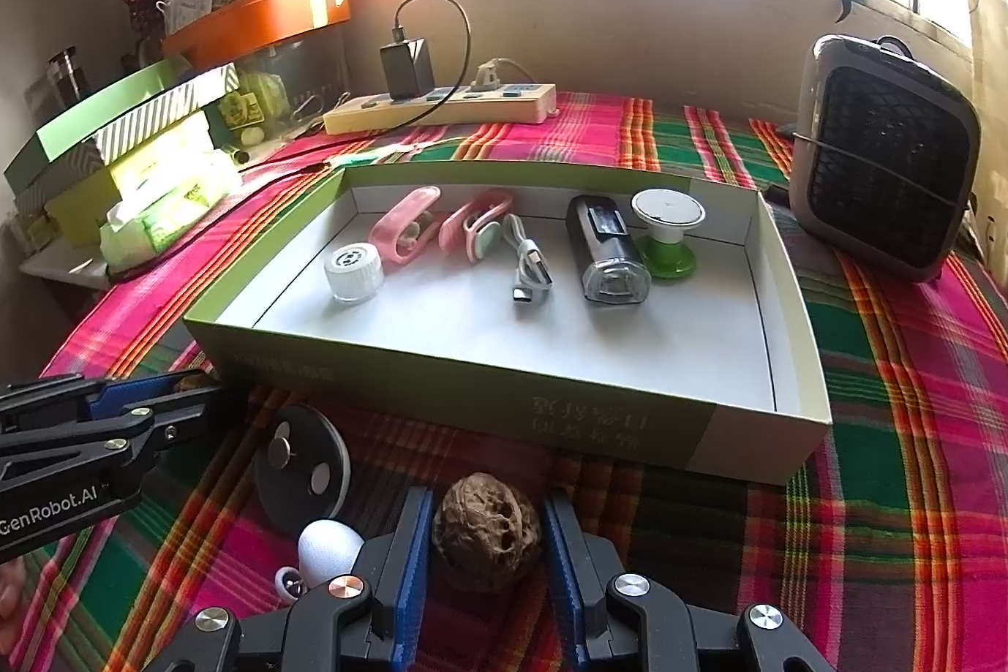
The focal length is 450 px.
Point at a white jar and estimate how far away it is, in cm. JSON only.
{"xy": [355, 274], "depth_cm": 19.5}
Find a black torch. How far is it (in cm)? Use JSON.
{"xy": [611, 248], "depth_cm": 17.6}
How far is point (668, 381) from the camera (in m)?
0.156
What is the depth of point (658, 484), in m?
0.132
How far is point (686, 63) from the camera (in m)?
0.401
